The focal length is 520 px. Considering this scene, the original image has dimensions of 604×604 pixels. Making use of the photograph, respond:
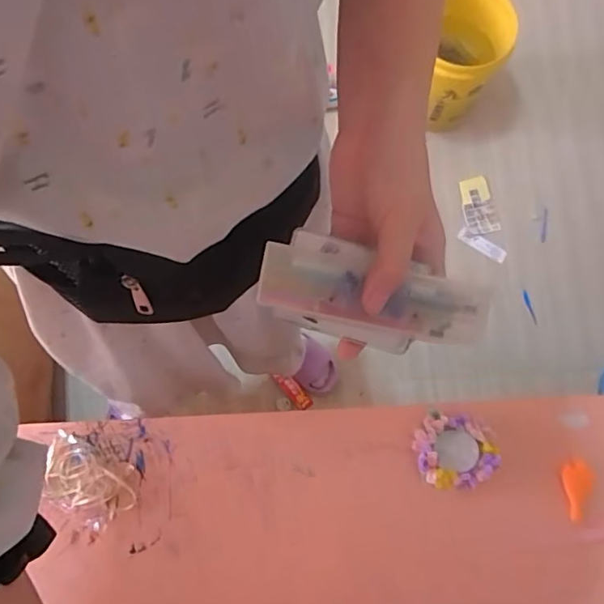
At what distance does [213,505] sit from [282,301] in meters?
0.347

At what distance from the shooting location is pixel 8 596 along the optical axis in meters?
0.297

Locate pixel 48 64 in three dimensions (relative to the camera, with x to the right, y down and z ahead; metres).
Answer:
(-0.130, -0.120, 0.276)

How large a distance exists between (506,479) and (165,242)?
47.4cm

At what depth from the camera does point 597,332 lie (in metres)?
1.404

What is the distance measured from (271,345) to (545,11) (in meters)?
1.527

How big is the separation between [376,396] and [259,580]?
0.796 metres

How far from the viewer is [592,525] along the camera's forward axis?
1.832 feet

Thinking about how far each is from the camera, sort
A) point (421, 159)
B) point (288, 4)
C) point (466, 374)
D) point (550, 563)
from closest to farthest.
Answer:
point (288, 4) → point (421, 159) → point (550, 563) → point (466, 374)

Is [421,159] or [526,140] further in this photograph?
[526,140]

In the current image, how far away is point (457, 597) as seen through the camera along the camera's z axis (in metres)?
0.548

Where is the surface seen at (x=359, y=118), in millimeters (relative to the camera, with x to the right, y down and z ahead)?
(33, -103, 311)

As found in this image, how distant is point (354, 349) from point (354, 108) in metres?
0.145

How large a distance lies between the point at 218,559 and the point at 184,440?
0.138 metres

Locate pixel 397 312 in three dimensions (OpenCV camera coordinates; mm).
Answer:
(57, 8, 312)

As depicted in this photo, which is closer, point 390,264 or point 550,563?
point 390,264

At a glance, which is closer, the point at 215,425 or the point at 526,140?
the point at 215,425

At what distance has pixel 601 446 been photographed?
601 mm

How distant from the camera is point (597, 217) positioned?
1.540 meters

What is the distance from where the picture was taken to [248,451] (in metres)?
0.573

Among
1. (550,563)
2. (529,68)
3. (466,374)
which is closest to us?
(550,563)

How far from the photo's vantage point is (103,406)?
1.165 meters

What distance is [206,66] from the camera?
1.002 ft
